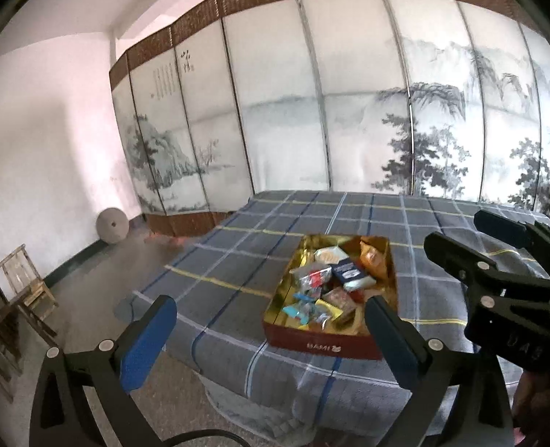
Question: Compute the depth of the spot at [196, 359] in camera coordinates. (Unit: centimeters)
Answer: Approx. 28.2 centimeters.

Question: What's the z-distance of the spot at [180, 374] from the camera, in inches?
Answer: Approx. 31.4 inches.

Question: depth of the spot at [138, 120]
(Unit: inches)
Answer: Approx. 59.8 inches.

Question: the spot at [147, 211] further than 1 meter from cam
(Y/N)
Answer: Y.

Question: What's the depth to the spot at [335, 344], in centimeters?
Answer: Approx. 23.2 centimeters.

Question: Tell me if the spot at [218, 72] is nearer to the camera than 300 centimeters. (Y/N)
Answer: Y.

